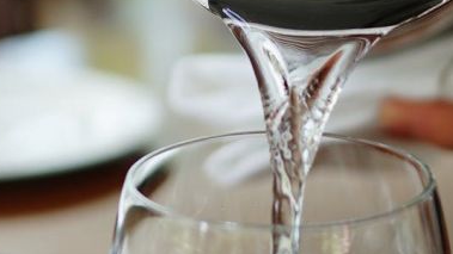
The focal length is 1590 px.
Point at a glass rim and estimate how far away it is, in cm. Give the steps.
Position in the image: (268, 225)
Edge pixels: (124, 185), (435, 183)
Apparent size = sqrt((435 - 124)**2 + (185 - 183)**2) = 311 px
Actual size ~ 7.5 cm
Distance = focal length * actual size / apparent size = 1590 * 7.5 / 311 = 38.3 cm
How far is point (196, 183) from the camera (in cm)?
40.5
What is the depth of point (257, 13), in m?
0.405
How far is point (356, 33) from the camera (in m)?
0.408
